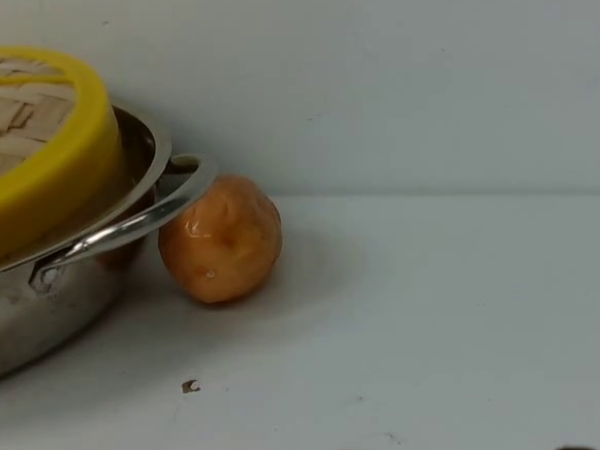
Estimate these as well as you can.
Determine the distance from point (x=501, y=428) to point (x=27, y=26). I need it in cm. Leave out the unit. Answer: 41
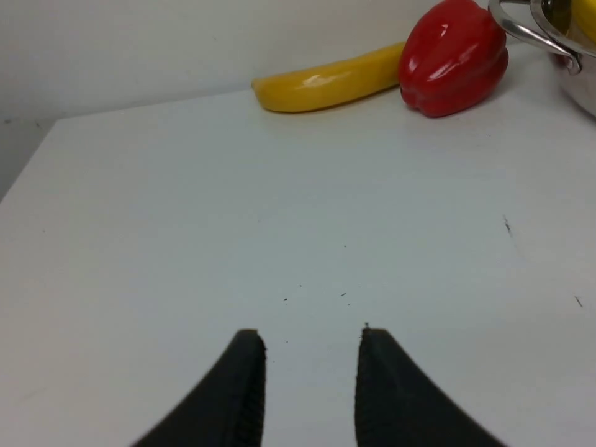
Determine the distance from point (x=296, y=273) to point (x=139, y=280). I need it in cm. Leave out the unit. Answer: 10
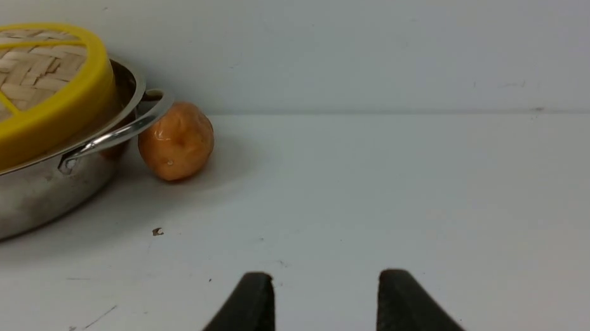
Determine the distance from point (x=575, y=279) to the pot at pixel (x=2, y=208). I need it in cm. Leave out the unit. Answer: 39
